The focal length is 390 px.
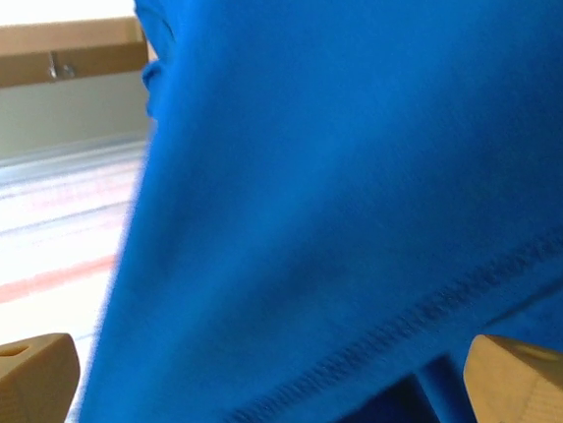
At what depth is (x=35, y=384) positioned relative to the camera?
7.8 centimetres

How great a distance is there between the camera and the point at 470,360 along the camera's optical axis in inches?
3.70

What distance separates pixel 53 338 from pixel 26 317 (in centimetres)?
67.2

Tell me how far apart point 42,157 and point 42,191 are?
0.223 ft

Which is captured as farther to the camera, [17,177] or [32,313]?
[17,177]

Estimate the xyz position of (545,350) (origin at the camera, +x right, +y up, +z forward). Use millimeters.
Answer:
(57, -30, 84)

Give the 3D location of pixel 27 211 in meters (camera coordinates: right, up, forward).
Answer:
(-0.482, 0.001, 0.712)

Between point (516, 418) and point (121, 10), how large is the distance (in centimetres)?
77.6

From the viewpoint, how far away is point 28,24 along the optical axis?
614mm

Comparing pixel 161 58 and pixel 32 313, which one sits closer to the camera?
pixel 161 58

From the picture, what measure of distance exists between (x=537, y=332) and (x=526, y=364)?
0.066m

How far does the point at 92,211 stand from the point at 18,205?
13.5 centimetres

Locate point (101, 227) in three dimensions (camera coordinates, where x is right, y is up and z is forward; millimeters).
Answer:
(-345, -31, 729)

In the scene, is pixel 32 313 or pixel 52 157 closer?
pixel 32 313

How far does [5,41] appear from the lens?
2.024 feet

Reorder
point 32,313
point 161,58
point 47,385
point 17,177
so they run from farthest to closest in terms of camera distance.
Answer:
point 17,177
point 32,313
point 161,58
point 47,385

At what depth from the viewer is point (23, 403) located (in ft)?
0.242

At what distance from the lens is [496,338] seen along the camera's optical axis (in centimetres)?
8.8

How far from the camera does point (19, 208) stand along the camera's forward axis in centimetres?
71.2

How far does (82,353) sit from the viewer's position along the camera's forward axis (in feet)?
2.016

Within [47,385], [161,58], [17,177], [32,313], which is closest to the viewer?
[47,385]

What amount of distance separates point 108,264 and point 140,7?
17.17 inches

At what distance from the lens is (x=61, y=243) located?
27.48 inches
